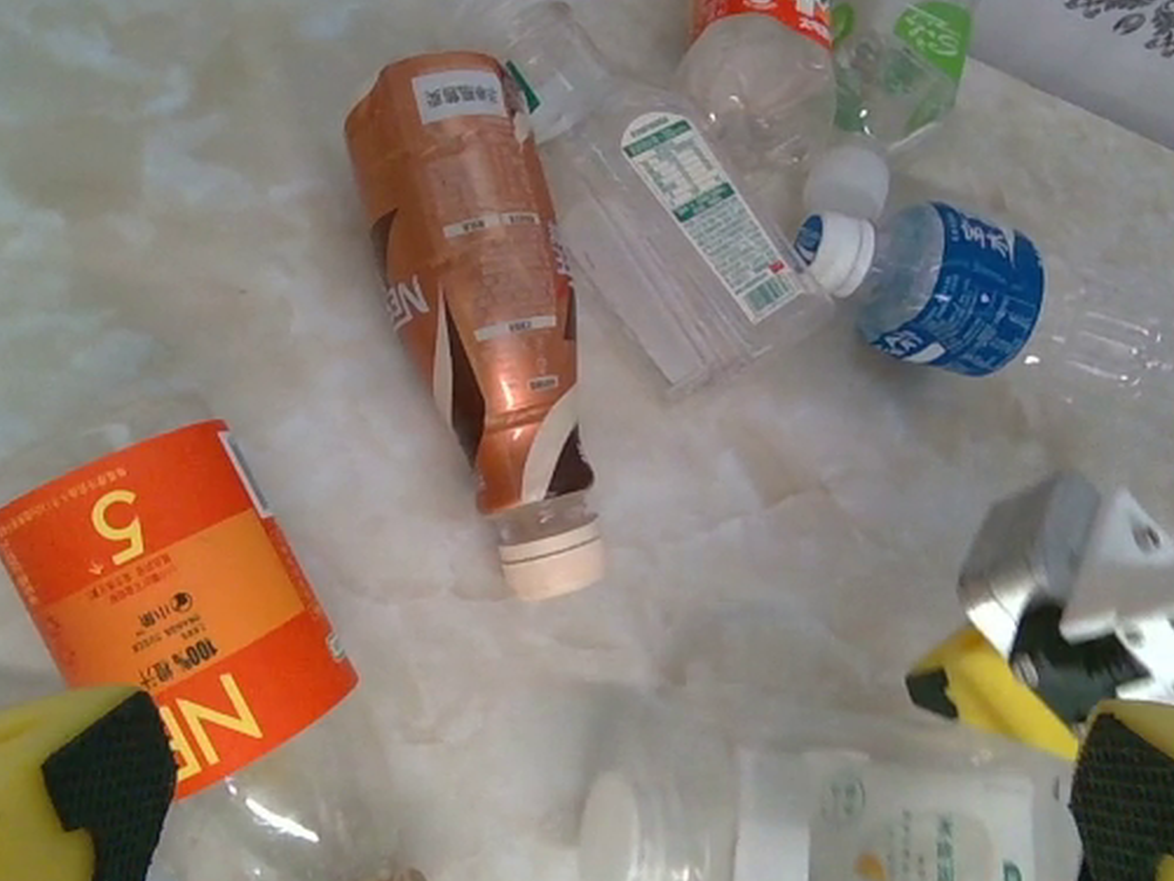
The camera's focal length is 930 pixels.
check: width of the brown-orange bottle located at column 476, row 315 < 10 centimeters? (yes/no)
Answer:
Yes.
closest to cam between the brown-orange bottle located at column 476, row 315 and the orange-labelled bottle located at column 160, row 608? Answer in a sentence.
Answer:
Out of the brown-orange bottle located at column 476, row 315 and the orange-labelled bottle located at column 160, row 608, closest to the camera is the orange-labelled bottle.
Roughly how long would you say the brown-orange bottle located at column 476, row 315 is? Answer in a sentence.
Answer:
From one end to the other, the brown-orange bottle located at column 476, row 315 is roughly 16.2 centimeters.
